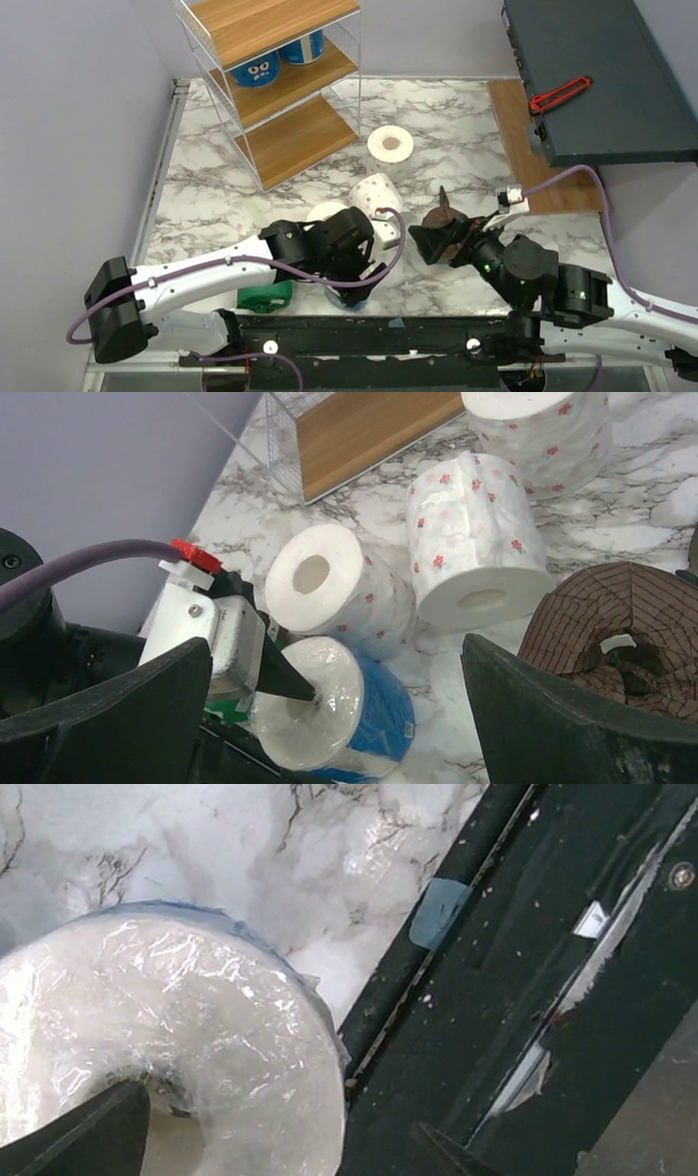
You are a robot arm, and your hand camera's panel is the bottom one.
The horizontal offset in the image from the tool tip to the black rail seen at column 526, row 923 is 112 mm right.
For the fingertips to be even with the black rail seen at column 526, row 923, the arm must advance 134 mm.
